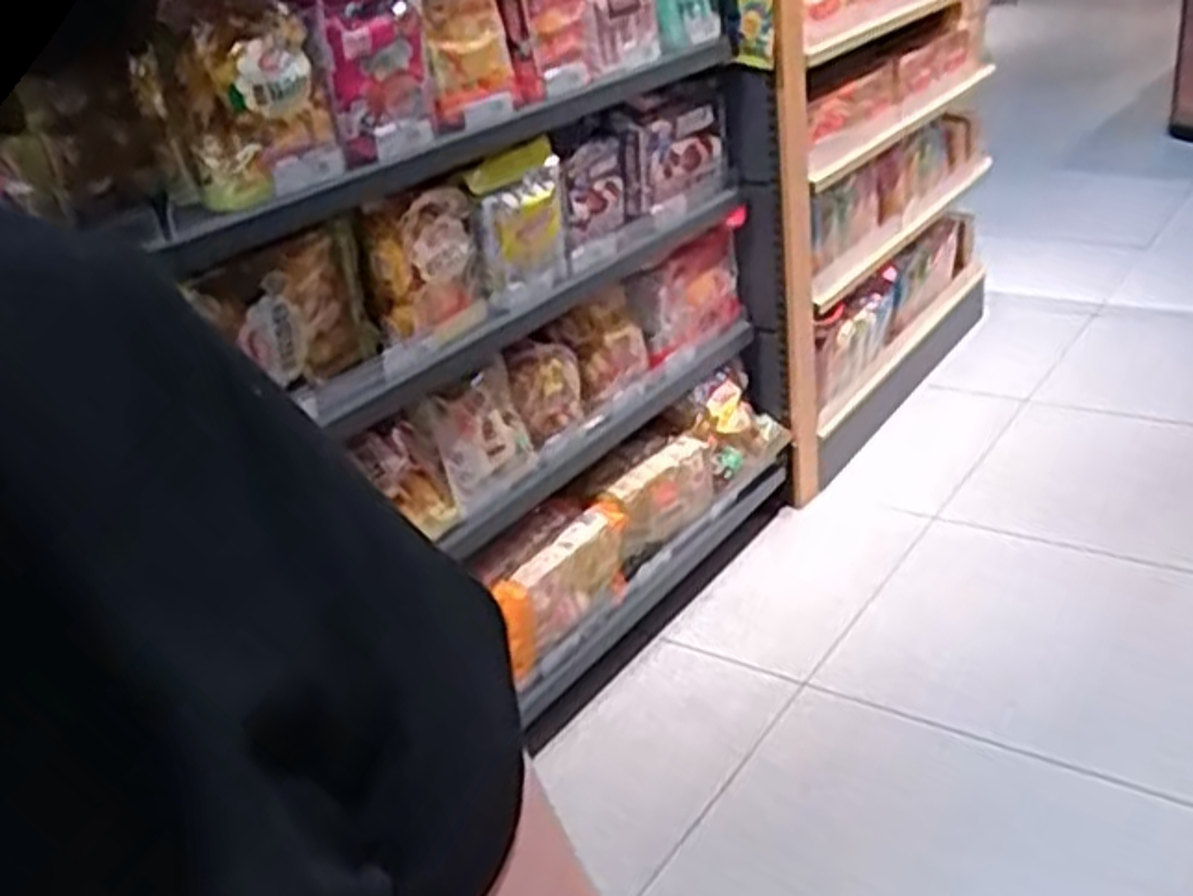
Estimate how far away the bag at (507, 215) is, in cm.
161.4
